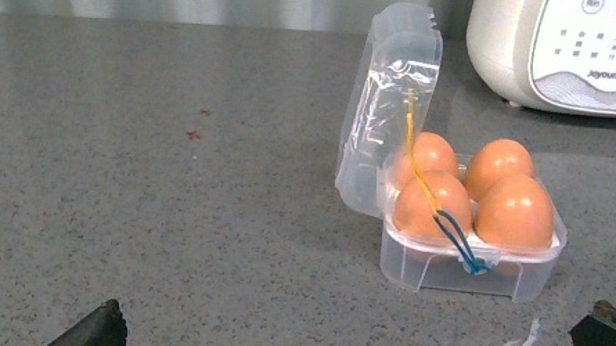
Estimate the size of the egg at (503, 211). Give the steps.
True size ≈ 3.9 cm
Opposite edges: (476, 211), (553, 211)
Size in the image = 553 − 476 = 77 px
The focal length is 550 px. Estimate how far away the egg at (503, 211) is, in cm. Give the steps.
Distance from the camera = focal length × true size / size in the image = 550 × 3.9 / 77 = 27.9 cm
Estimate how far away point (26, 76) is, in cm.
56.4
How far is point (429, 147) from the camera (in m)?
0.34
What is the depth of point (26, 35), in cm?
68.6
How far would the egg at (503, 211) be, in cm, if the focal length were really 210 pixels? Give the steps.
Distance from the camera = focal length × true size / size in the image = 210 × 3.9 / 77 = 10.6 cm
